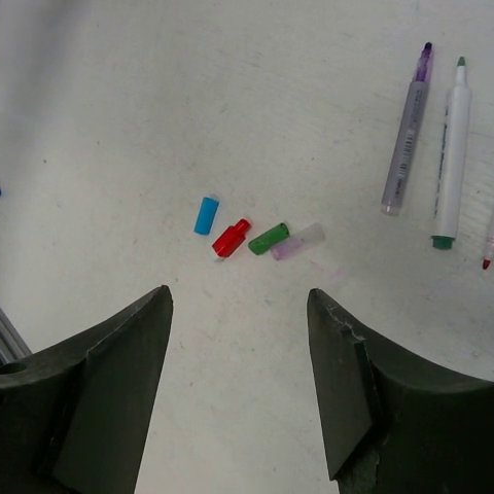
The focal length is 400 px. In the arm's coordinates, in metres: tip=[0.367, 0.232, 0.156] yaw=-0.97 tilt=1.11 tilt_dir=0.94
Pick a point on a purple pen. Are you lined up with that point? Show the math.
Purple pen: at (418, 90)
Where the gripper would land if lowered vertically: (363, 299)
Gap right in the picture: about 0.043 m
Gap up in the picture: about 0.126 m
Picture right, in the arm's axes = (cos(yaw), sin(yaw)) = (cos(-0.97), sin(-0.97)) = (0.565, -0.825)
Picture up, in the arm's axes = (-sin(yaw), cos(yaw)) = (0.825, 0.565)
Move = gap right * picture right + gap up * picture up = 0.043 * (0.565, -0.825) + 0.126 * (0.825, 0.565) = (0.128, 0.036) m
Goal = tip + move = (0.367, 0.232) + (0.128, 0.036) = (0.495, 0.268) m
Distance to move = sqrt(0.128^2 + 0.036^2) = 0.133 m
Lined up (within 0.02 m)? 0.133 >= 0.02, so no
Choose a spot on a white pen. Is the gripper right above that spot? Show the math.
White pen: at (457, 113)
Where the gripper would land if lowered vertically: (363, 299)
Gap right in the picture: about 0.063 m
Gap up in the picture: about 0.106 m
Picture right, in the arm's axes = (cos(yaw), sin(yaw)) = (cos(-0.97), sin(-0.97)) = (0.565, -0.825)
Picture up, in the arm's axes = (-sin(yaw), cos(yaw)) = (0.825, 0.565)
Move = gap right * picture right + gap up * picture up = 0.063 * (0.565, -0.825) + 0.106 * (0.825, 0.565) = (0.123, 0.008) m
Goal = tip + move = (0.367, 0.232) + (0.123, 0.008) = (0.490, 0.240) m
Distance to move = sqrt(0.123^2 + 0.008^2) = 0.123 m
Lined up (within 0.02 m)? 0.123 >= 0.02, so no
